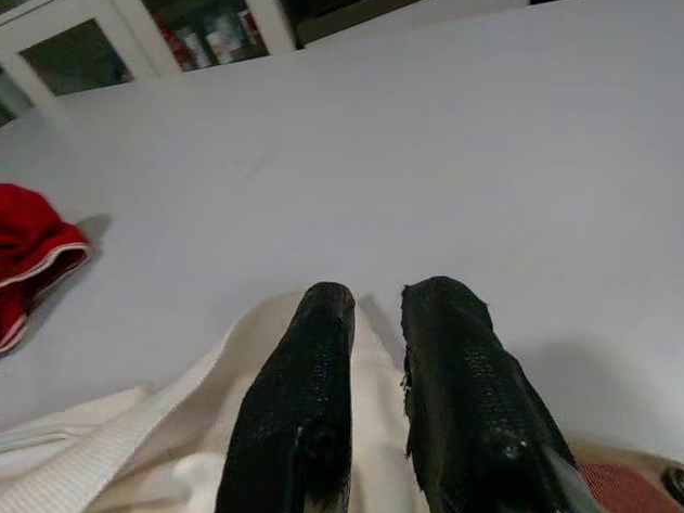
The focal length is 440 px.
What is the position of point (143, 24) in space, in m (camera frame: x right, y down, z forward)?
(-0.492, -0.574, 1.052)

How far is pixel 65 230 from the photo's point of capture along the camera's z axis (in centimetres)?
39.1

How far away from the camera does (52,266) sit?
1.204 feet

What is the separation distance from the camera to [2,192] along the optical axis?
36.4 centimetres

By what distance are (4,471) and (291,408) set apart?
0.236 m

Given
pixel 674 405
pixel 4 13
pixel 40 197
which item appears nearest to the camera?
pixel 674 405

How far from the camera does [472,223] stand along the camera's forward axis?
0.243m

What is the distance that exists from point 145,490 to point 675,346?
0.641ft

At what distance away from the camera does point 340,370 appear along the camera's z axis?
6.8 cm

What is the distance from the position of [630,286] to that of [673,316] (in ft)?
0.064

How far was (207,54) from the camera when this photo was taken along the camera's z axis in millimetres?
1177

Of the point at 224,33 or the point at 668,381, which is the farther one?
the point at 224,33

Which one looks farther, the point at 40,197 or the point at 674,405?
the point at 40,197

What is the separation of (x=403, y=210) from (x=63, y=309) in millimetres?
271

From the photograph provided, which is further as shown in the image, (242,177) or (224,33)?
(224,33)

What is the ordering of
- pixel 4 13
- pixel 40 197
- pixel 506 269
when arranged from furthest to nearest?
pixel 4 13, pixel 40 197, pixel 506 269

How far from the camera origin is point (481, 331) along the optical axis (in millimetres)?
72

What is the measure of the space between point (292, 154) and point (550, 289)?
254 mm

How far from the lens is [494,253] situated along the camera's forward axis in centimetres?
22.2

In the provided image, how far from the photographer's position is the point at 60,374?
27.8 cm

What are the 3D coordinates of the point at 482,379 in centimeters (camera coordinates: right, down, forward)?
(2.0, 1.8, 6.3)

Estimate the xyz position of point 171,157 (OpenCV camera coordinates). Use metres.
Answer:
(-0.190, -0.110, 0.478)

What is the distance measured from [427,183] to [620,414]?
17.3 centimetres
